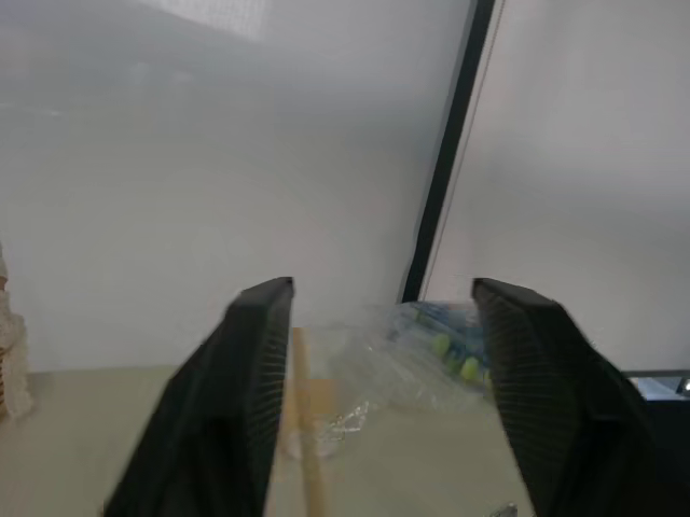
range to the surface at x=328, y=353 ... 531 millimetres
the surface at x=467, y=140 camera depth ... 900 millimetres
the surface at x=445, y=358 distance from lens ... 651 millimetres
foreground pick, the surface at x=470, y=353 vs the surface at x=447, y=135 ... the surface at x=470, y=353
